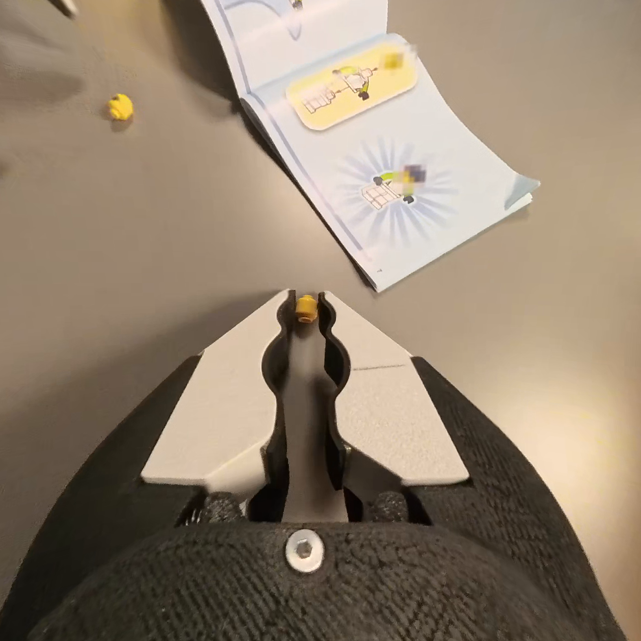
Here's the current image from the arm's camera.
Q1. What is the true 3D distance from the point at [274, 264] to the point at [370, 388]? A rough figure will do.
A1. I'd say 9 cm.

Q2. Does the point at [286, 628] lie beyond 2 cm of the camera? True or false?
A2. True.

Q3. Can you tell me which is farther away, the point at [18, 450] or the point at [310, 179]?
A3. Farther: the point at [310, 179]

